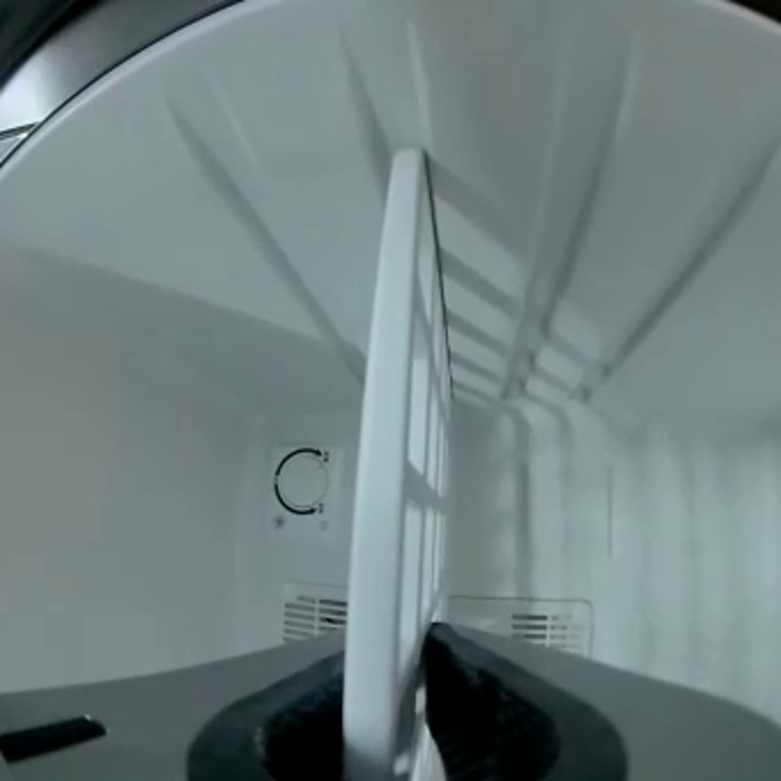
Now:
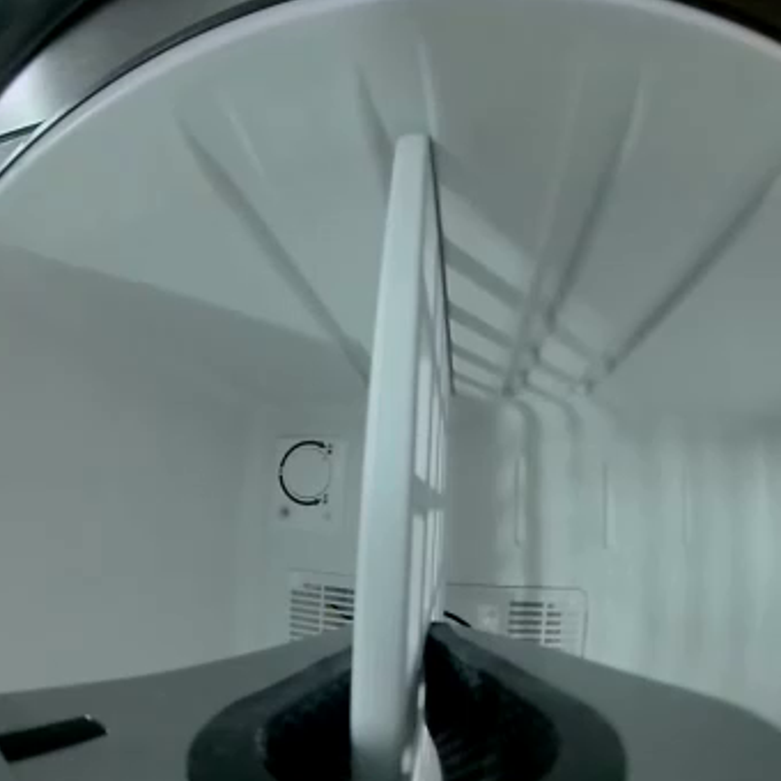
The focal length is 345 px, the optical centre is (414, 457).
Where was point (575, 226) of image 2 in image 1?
[571, 215]
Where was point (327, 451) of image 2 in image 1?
[323, 459]
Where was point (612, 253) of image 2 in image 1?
[609, 245]
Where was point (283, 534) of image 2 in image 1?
[278, 544]
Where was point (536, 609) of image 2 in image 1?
[540, 623]
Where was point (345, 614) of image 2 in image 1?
[340, 623]
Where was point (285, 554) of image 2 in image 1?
[280, 565]
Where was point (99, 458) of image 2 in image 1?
[90, 460]
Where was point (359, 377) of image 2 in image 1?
[355, 383]
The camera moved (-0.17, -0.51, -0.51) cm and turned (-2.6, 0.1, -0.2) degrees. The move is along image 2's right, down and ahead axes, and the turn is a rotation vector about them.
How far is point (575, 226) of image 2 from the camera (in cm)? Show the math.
In image 1: (571, 215)
Lens distortion: too large to triangulate
Depth ≈ 9.7 cm
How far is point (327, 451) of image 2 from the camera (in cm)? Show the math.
In image 1: (323, 459)
Lens distortion: small
With the camera's turn undone = (323, 459) rotated by (2.6, -0.1, 0.2) degrees = (322, 443)
Parallax in y = 443 - 451 = -8 px, too small to triangulate
Depth ≈ 23.4 cm
